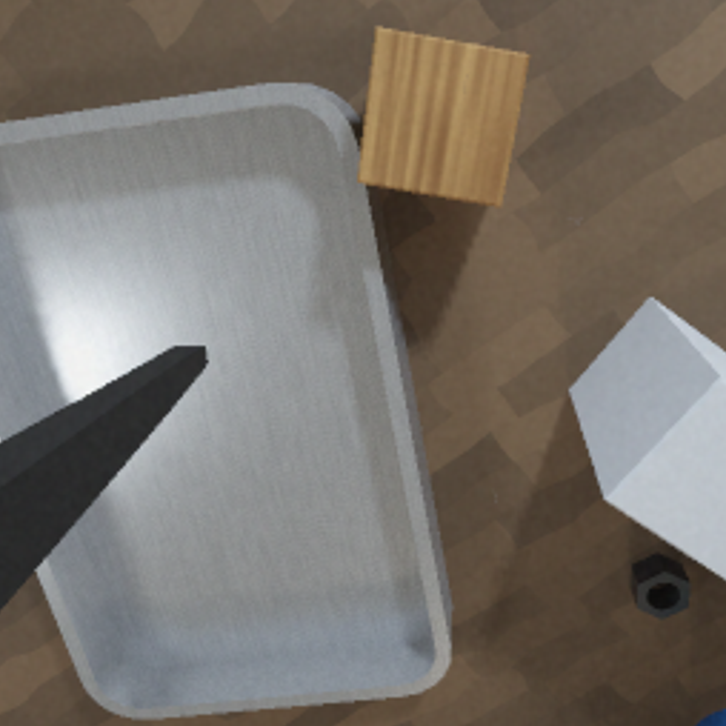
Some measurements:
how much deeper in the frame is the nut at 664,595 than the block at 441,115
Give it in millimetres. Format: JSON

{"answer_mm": 120}

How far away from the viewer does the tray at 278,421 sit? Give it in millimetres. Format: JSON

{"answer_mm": 309}

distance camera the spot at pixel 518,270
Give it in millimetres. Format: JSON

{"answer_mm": 261}

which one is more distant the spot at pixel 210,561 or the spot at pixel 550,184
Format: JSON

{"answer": "spot at pixel 210,561"}

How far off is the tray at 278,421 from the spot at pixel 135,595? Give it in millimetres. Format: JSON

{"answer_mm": 134}

